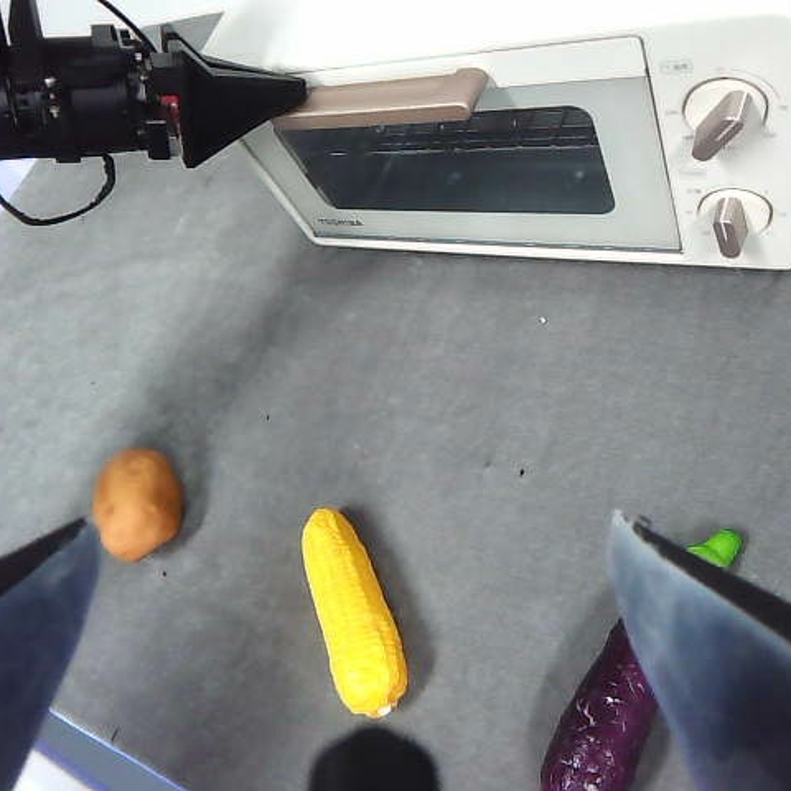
Would a move to the left bring the gripper in line with the eggplant at pixel (x=613, y=724)?
a: Yes
b: No
Answer: b
Determine the axial distance between the fingertips and the eggplant at pixel (x=613, y=724).
a: 23 cm
b: 11 cm
c: 16 cm
Answer: c
